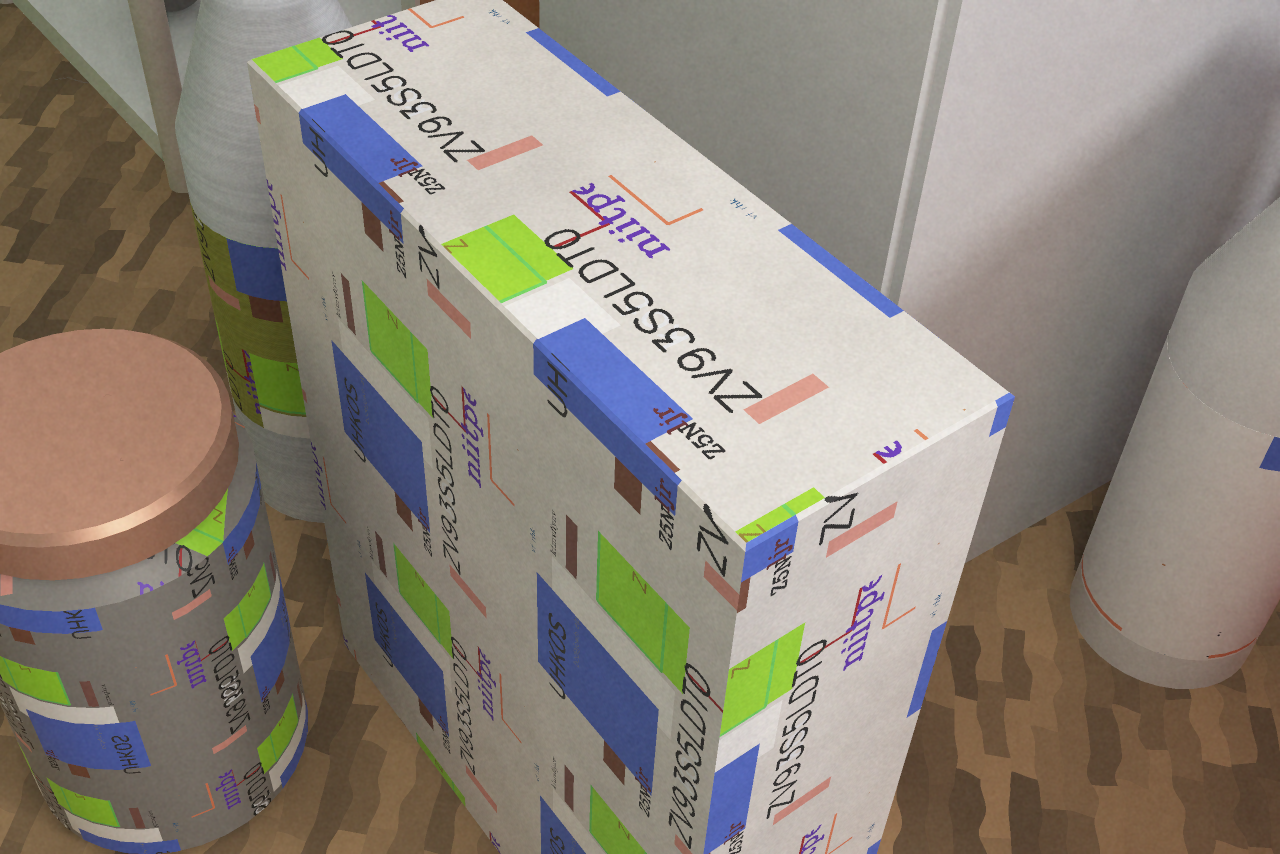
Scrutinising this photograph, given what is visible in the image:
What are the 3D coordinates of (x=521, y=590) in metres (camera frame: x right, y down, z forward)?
(-0.025, 0.034, 0.309)

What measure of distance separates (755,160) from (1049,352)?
109mm

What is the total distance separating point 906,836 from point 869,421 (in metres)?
0.214

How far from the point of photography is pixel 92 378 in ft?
1.142

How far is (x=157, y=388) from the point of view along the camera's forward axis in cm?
34.7

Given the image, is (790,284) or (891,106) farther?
(891,106)

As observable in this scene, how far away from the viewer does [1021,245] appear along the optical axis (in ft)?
1.263

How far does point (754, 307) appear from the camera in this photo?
0.860 ft

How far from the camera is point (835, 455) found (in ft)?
0.778

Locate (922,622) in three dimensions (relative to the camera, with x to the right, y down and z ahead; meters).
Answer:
(0.054, 0.038, 0.285)

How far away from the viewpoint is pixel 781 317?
0.260 meters

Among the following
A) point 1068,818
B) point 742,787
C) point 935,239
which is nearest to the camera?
point 742,787

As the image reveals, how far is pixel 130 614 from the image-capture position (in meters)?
0.331

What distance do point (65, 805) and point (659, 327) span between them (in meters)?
0.235

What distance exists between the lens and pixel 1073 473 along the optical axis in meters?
0.497

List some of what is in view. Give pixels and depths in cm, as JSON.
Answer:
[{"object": "jar", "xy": [140, 594], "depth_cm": 32.9}]

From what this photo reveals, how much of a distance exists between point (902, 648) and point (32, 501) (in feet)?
0.612

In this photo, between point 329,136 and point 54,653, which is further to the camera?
point 54,653
